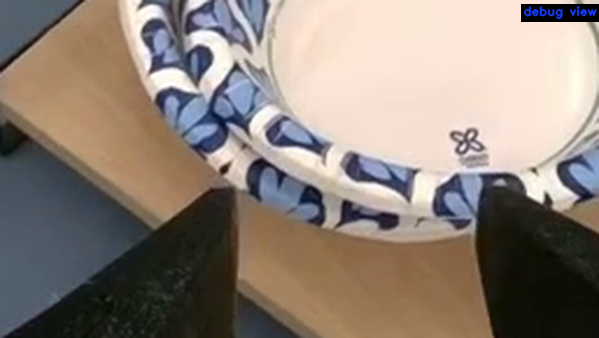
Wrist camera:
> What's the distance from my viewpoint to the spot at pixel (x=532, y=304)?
9.0 cm
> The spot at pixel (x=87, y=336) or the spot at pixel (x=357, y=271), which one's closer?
the spot at pixel (x=87, y=336)
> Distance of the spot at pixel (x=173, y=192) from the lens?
28.7 cm
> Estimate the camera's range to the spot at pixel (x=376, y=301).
29.0 cm
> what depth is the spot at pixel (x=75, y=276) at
29.7 cm
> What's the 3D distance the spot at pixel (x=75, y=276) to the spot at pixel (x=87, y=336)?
24.3 cm
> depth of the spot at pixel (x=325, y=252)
29.3 cm
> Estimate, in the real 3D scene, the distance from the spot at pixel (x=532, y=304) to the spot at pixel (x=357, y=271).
20.5 cm
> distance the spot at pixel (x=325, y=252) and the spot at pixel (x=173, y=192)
6.2 cm
